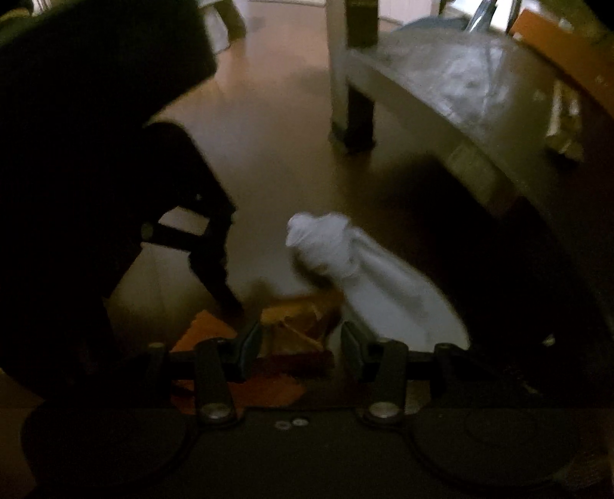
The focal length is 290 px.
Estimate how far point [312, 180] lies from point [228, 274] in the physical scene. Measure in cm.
The estimated distance from point [312, 180] to point [228, 274] is 11.3 centimetres.
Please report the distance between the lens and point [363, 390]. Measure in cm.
From the look of it, point [363, 390] is 16.6 centimetres from the camera.
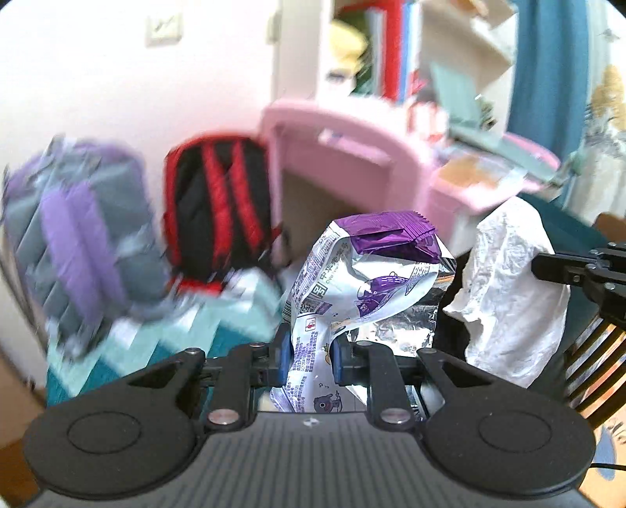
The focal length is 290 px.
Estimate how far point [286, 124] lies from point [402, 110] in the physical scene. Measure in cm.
The estimated distance from point [286, 124] to point [402, 110] is 30.1 centimetres.
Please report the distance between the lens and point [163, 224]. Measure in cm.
From the look of it, point [163, 224] is 63.2 centimetres from the camera.
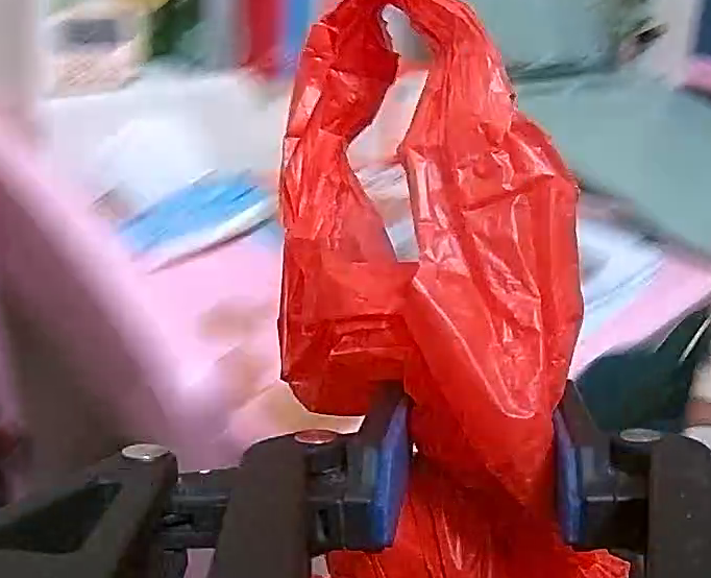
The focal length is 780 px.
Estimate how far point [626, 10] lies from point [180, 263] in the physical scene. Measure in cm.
The estimated distance from point [626, 10] to point [180, 263] is 95.4 centimetres.
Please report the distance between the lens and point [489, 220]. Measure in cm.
From the look of it, point [489, 220] is 12.9 centimetres from the camera.
